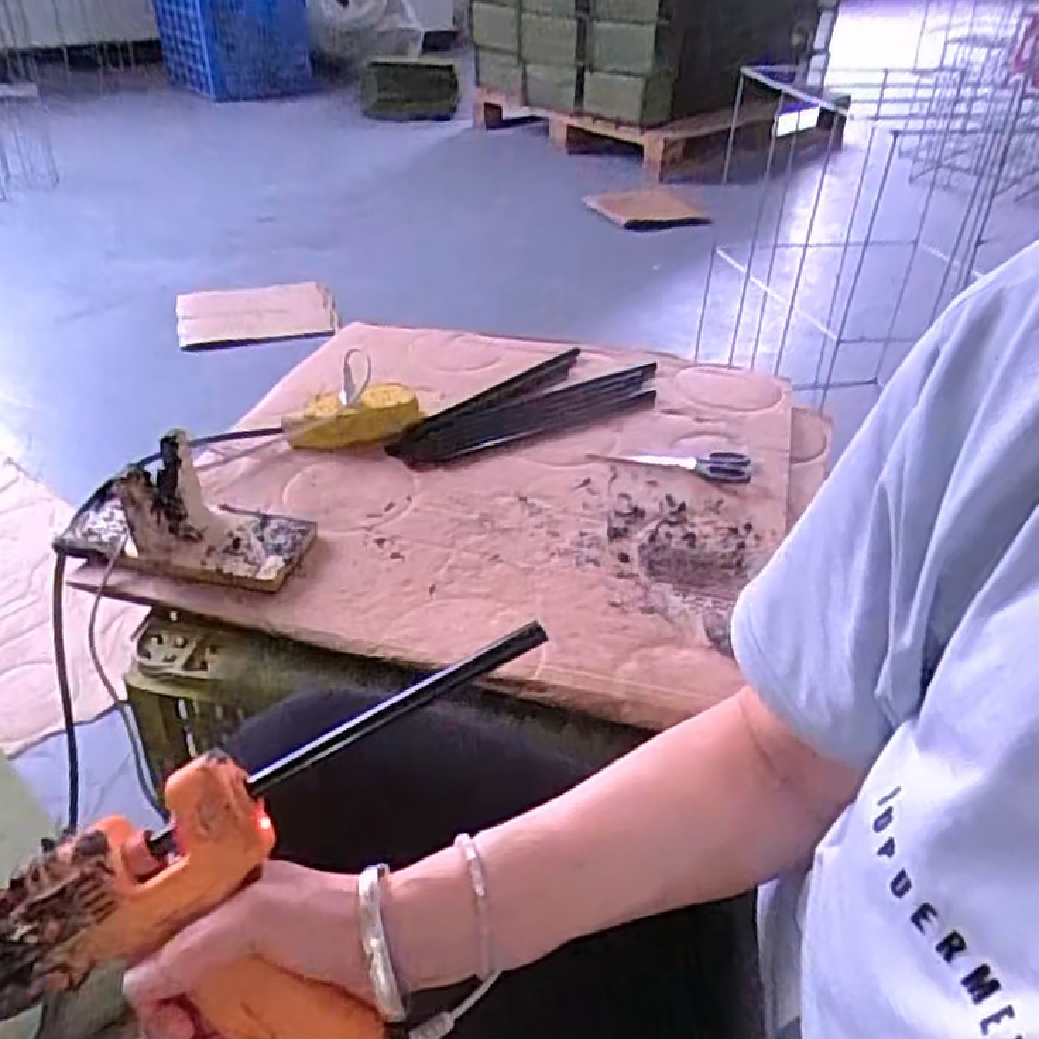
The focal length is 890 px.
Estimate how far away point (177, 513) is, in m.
0.703
